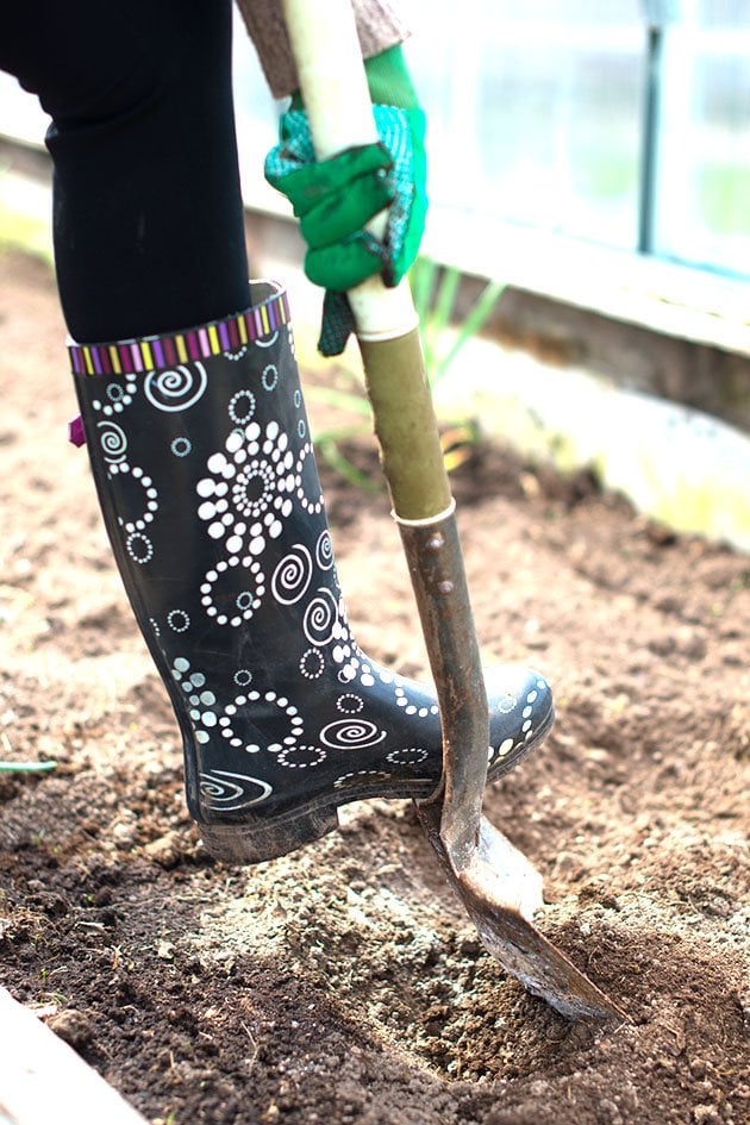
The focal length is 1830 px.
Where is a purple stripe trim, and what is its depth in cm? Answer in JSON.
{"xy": [189, 337], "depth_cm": 116.9}
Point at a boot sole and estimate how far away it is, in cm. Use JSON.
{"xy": [316, 819], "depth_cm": 133.5}
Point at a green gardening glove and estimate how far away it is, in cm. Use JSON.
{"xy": [356, 194], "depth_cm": 111.7}
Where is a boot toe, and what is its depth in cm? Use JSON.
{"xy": [516, 714], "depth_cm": 137.2}
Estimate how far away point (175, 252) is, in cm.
115.2
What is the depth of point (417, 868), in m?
1.511
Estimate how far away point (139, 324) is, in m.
1.165
